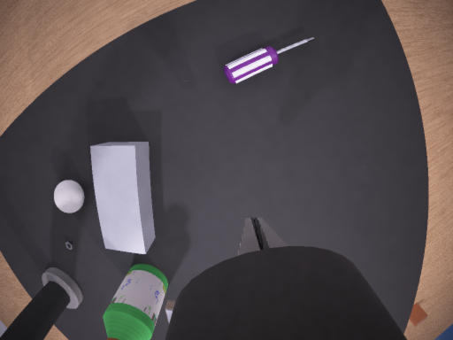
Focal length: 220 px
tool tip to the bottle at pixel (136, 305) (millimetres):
170
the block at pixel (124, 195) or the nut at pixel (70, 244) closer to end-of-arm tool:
block
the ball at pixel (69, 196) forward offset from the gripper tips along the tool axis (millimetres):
47
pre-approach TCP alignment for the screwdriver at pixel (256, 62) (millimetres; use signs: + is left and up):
(-8, +135)
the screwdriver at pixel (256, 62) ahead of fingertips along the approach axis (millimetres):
69
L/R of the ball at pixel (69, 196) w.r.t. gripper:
left
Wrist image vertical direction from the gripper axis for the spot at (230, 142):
up
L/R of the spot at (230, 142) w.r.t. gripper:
left
